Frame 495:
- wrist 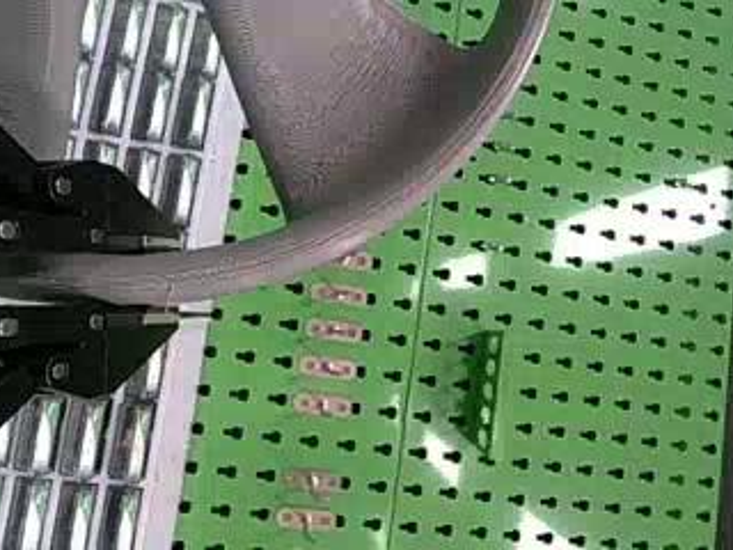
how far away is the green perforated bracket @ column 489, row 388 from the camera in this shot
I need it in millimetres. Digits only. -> 641
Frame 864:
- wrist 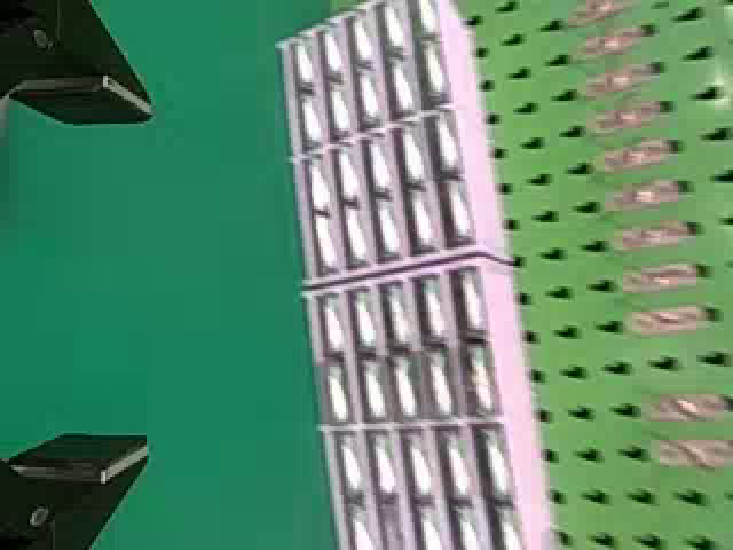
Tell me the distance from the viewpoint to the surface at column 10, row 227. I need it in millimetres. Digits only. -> 337
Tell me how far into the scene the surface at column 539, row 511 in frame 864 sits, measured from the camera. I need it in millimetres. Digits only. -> 544
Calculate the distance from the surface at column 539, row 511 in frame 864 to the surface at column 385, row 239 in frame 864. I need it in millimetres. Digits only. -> 352
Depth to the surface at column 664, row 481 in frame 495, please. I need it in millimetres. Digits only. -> 710
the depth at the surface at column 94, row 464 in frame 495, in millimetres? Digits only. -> 474
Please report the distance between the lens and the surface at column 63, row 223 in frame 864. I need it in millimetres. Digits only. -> 369
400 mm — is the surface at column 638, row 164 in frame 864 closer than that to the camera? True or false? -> False
